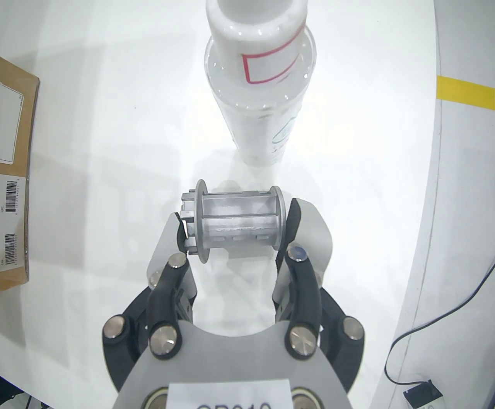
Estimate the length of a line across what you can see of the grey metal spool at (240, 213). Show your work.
True size ≈ 5.9 cm
Endpoints: (184, 224), (285, 206)
Size in pixels = √((285 − 184)² + (224 − 206)²) = 103 px
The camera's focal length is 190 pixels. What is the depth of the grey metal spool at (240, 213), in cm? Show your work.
Depth = focal length × true size / size in pixels = 190 × 5.9 / 103 = 10.9 cm
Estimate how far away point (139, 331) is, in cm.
7.1
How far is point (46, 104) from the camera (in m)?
0.184
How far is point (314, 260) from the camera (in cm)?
8.2
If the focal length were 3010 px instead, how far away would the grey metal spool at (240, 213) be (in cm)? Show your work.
Depth = focal length × true size / size in pixels = 3010 × 5.9 / 103 = 172.4 cm
